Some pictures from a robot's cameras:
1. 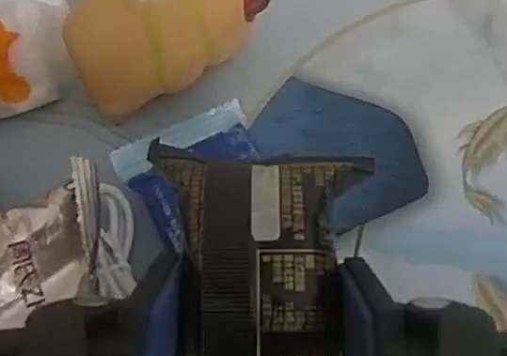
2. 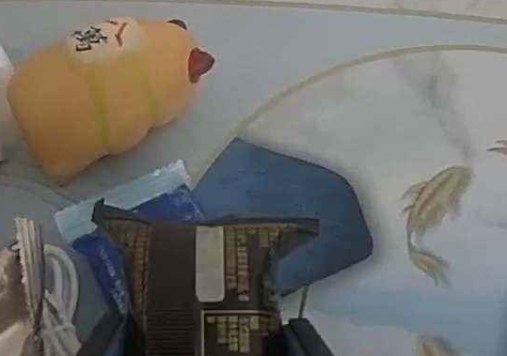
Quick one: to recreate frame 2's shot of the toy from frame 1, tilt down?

no

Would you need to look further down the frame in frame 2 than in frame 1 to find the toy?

yes

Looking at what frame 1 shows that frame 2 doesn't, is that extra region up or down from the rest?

down

